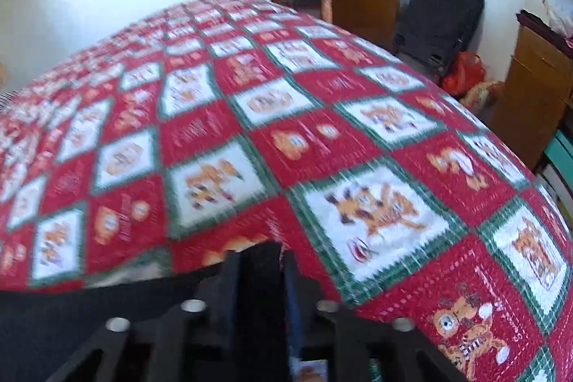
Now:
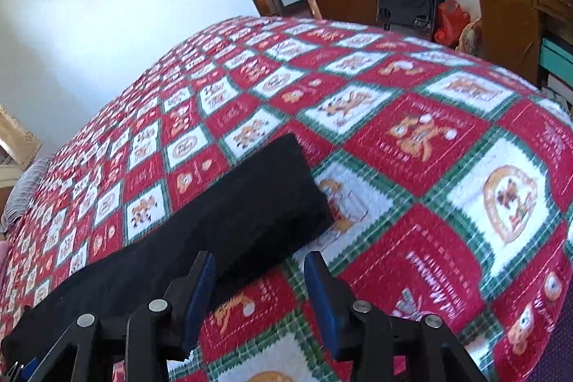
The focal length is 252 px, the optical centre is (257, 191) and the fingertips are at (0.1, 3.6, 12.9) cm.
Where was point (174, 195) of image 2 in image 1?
[90, 241]
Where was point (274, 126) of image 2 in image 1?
[251, 194]
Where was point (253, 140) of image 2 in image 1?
[213, 201]
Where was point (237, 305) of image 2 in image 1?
out of view
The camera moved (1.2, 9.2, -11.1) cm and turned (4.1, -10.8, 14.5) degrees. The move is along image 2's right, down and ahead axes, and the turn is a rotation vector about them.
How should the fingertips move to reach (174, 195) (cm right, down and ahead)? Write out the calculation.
Match in image 1: (90, 241)
Lens distortion: too large to triangulate
Depth by eye ~ 33.2 cm
Right of the camera ~ -11.4 cm
Down from the camera ~ 0.5 cm
From the fingertips = (right, down, depth) - fingertips = (-11.4, 0.5, 33.2) - (0.1, 3.6, 12.9) = (-11.5, -3.1, 20.3) cm
Between the fingers? no
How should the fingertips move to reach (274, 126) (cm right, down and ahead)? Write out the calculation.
Match in image 1: (251, 194)
Lens distortion: small
With the camera's turn undone = (251, 194) rotated by (-4.1, 10.8, -14.5) degrees = (302, 207)
Disparity in y = 207 - 126 = 81 px
Pixels from centre = 207 - 191 = 16 px
Depth = (focal length * move down - pixels from centre * move ahead) / disparity = (252 * 9.2 - 16 * (-11.1)) / 81 = (2318.4 - (-177.6)) / 81 = 2496 / 81 = 30.8 cm
Right of the camera ~ 2.2 cm
Down from the camera ~ -8.2 cm
From the fingertips = (right, down, depth) - fingertips = (2.2, -8.2, 30.8) - (0.1, 3.6, 12.9) = (2.1, -11.8, 17.9) cm
Between the fingers? no
